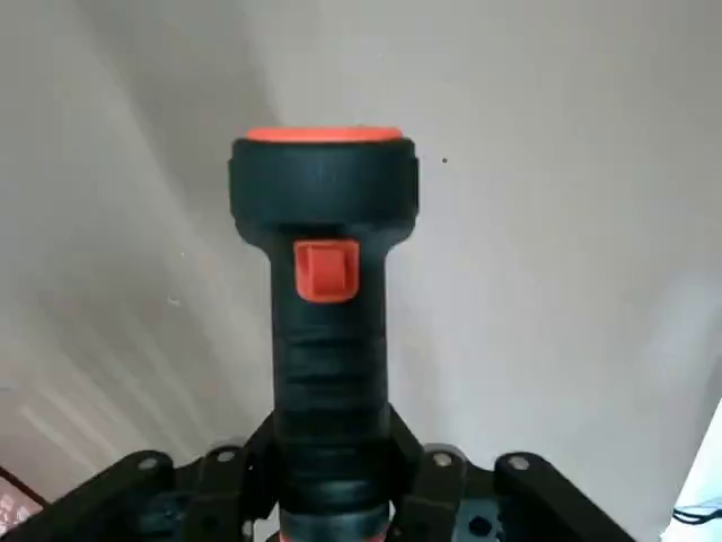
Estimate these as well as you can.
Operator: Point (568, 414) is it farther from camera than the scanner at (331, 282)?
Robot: Yes.
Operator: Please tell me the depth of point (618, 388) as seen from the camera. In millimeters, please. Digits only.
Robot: 454
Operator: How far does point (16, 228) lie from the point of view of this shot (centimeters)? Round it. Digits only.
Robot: 28
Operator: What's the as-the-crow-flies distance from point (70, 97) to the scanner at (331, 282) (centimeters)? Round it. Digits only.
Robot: 23
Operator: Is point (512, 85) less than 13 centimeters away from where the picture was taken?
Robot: No.
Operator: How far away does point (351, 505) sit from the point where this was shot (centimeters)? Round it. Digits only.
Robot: 11
